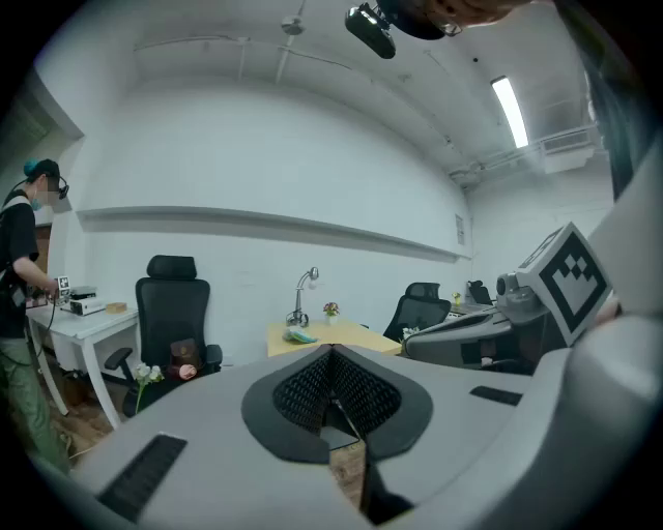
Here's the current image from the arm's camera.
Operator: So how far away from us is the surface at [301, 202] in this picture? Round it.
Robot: 1.2 meters
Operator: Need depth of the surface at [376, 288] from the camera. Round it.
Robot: 1.6 meters
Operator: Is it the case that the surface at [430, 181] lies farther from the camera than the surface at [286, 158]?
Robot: yes
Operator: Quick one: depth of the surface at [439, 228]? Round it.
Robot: 2.1 meters
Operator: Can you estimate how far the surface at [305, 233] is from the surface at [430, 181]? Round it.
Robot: 2.3 meters
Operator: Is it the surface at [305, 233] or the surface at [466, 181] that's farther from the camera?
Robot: the surface at [466, 181]
